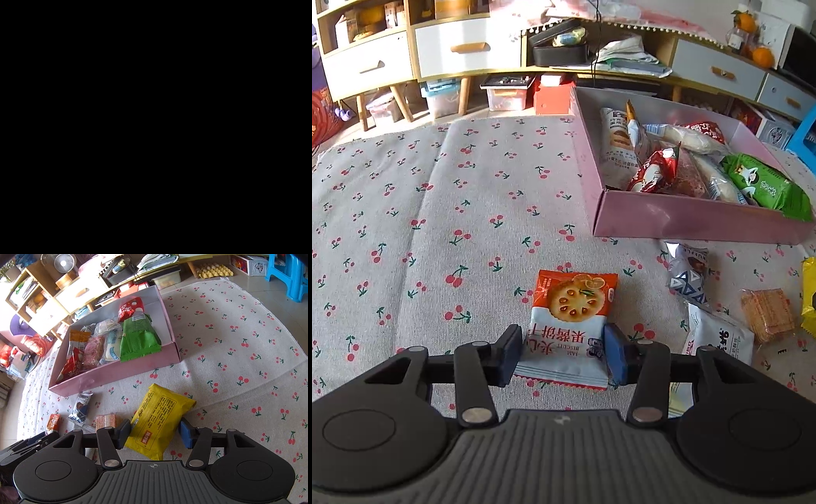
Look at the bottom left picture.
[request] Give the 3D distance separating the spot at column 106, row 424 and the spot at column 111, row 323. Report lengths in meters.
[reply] 0.171 m.
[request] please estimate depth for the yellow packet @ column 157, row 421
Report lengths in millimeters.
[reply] 128 mm.
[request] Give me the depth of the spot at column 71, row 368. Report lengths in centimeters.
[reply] 22.9 cm.
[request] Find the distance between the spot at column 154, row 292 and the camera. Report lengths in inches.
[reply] 10.8 in.
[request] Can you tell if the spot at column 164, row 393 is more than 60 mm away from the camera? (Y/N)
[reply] Y.
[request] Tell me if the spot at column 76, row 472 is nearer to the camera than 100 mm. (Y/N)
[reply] Y.
